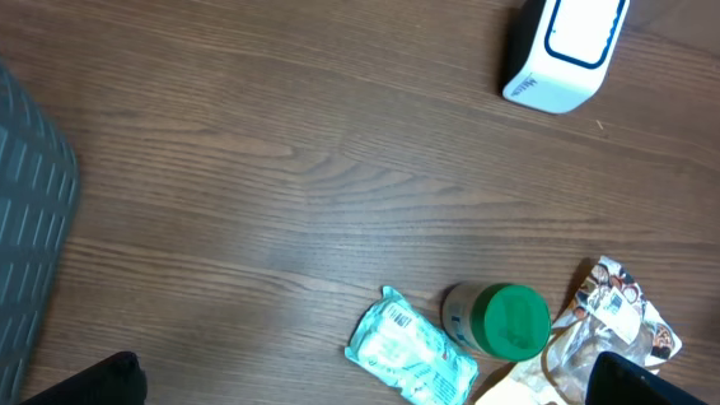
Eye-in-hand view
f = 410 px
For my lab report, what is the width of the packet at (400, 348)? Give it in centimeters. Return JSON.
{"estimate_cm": 6.8}
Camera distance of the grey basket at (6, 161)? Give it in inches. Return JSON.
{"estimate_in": 9.5}
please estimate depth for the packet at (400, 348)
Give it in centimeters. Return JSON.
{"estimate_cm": 39.0}
